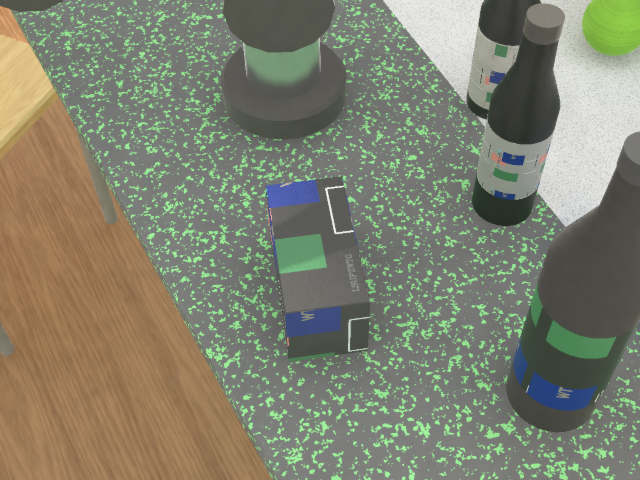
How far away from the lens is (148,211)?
0.89 meters

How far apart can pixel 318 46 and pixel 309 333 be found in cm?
32.2

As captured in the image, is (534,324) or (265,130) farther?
(265,130)

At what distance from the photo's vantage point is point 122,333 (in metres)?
1.87

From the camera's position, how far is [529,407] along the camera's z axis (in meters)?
0.73

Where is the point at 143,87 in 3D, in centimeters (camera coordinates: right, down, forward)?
(-19.6, -16.9, 99.8)

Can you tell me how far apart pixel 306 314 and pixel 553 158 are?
0.35 meters

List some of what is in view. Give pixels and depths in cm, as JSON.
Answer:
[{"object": "box", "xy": [317, 269], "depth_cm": 74.8}]

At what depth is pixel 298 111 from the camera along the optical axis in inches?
36.33

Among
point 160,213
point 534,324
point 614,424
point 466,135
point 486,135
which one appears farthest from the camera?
point 466,135

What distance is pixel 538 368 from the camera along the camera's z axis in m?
0.69

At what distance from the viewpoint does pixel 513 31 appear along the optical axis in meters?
0.86

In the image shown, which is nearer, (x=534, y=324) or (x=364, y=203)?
(x=534, y=324)

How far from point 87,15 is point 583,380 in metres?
0.73

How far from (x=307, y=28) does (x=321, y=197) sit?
0.17m

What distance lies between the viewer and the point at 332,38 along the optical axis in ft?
3.42

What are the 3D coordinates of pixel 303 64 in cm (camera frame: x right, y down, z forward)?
(-1.7, -17.7, 90.7)

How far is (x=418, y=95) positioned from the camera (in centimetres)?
98.5
